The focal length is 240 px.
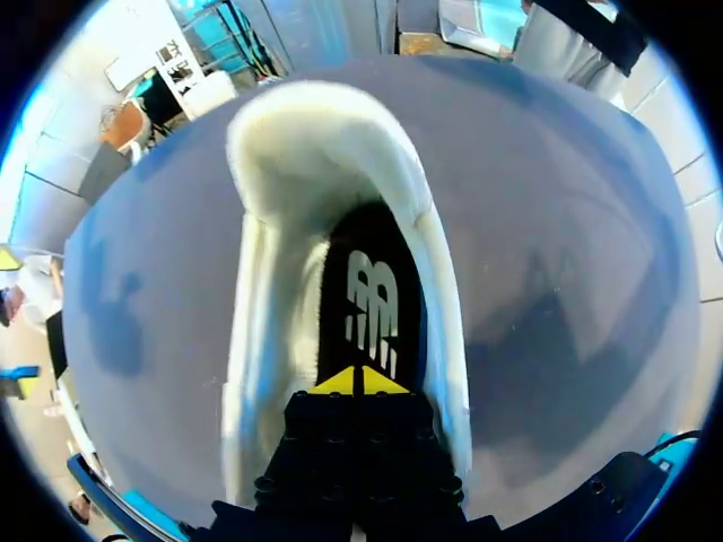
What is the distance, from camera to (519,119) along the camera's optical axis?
158 mm

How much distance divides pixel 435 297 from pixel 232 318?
0.159 meters

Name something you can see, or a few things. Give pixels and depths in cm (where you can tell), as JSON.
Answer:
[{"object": "black insole", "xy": [371, 297], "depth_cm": 11.2}, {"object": "heel collar", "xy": [328, 158]}]

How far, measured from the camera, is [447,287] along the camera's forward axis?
60 mm

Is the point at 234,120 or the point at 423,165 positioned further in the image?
the point at 234,120

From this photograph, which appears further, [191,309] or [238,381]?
[191,309]

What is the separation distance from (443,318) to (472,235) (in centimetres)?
11.1

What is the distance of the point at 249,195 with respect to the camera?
5.7 cm

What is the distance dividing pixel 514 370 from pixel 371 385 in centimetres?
11.6

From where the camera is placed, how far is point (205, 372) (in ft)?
0.531

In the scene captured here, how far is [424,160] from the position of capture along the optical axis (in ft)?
0.531

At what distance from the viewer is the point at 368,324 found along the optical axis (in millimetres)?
111

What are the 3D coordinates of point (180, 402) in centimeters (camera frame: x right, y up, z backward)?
(-17.8, -12.5, -16.2)

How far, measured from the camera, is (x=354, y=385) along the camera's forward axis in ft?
0.295

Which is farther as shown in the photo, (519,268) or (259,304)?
(519,268)

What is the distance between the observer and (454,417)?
0.059 m

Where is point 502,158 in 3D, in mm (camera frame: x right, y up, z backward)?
(118, 97, -155)

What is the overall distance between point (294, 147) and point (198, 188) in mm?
211
